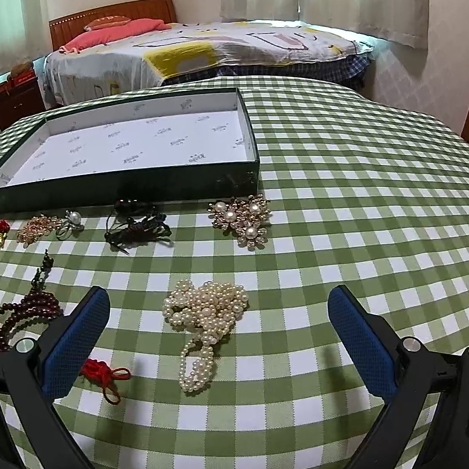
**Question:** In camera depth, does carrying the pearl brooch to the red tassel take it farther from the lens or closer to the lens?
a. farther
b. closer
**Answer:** b. closer

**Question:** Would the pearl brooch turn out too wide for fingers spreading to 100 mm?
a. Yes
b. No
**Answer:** b. No

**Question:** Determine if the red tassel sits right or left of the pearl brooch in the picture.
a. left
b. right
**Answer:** a. left

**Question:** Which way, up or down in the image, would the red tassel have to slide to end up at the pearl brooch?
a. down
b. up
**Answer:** b. up

